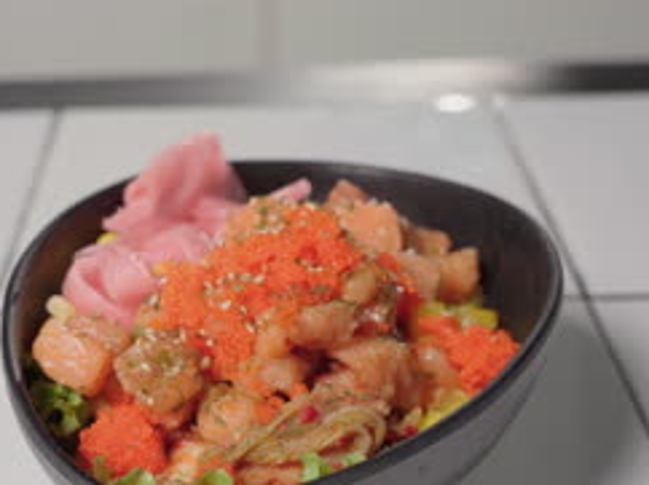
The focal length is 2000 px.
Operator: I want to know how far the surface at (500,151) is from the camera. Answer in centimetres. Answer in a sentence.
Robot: The camera sees the surface at (500,151) at a depth of 98.3 centimetres.
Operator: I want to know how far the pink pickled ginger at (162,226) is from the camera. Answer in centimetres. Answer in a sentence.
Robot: The camera sees the pink pickled ginger at (162,226) at a depth of 75.3 centimetres.
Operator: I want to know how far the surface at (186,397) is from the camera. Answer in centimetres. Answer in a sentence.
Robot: The camera sees the surface at (186,397) at a depth of 65.1 centimetres.
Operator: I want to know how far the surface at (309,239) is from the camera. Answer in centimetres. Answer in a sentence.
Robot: The camera sees the surface at (309,239) at a depth of 66.9 centimetres.
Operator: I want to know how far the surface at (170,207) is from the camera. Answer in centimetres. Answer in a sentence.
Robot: The camera sees the surface at (170,207) at a depth of 75.9 centimetres.
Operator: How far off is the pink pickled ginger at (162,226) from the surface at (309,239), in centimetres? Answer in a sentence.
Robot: Measured point to point, the surface at (309,239) and the pink pickled ginger at (162,226) are 10.0 centimetres apart.
